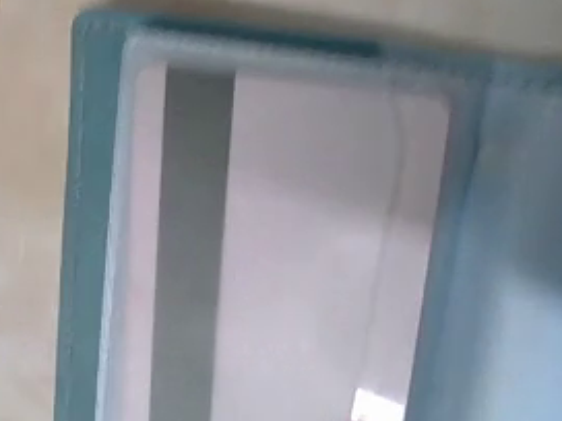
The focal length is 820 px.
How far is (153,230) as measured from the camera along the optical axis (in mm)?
164

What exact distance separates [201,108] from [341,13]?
1.27 inches

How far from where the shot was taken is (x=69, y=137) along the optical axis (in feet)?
0.55

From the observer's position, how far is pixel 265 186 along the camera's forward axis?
6.07 inches

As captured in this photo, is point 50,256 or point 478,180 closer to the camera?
point 478,180

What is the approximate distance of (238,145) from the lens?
0.506 feet

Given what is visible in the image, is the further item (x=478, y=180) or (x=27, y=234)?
(x=27, y=234)

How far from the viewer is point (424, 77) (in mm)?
139

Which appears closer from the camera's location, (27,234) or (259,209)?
(259,209)

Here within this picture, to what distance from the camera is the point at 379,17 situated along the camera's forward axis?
14.0 cm

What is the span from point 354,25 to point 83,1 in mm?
56

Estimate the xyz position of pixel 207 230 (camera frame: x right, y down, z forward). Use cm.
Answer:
(-1.5, 0.4, 16.0)

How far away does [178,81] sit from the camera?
0.511ft

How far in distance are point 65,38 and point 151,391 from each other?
77mm

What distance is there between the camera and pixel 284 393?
0.16m

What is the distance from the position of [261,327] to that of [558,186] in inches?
2.41

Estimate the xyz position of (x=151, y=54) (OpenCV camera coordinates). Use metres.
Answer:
(-0.025, -0.030, 0.156)

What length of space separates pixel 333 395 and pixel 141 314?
1.70 inches

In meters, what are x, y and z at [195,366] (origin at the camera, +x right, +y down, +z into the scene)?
(-0.018, 0.032, 0.168)

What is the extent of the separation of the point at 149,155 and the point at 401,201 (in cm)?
5.1

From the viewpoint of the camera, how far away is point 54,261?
0.578 feet
